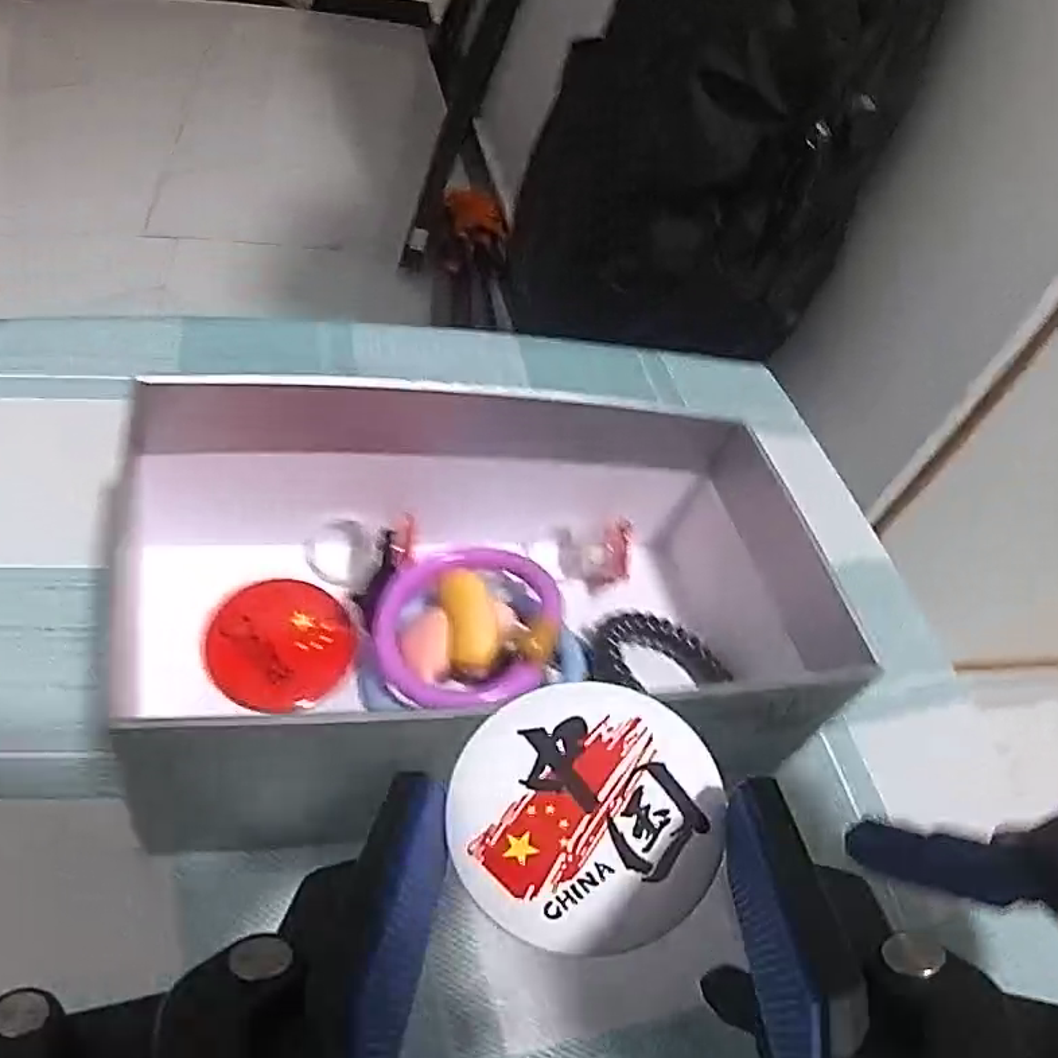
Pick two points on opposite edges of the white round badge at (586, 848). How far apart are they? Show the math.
Real span ≈ 4.1 cm
Endpoints: (586, 683), (586, 953)
Apparent span = 953 - 683 = 270 px
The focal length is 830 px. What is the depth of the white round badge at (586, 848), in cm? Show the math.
Distance from the camera = focal length * real span / apparent span = 830 * 4.1 / 270 = 12.6 cm
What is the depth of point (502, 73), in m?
1.212
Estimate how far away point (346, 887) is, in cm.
9.0
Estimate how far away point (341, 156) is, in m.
1.289
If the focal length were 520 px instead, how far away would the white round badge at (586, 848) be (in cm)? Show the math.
Distance from the camera = focal length * real span / apparent span = 520 * 4.1 / 270 = 7.9 cm
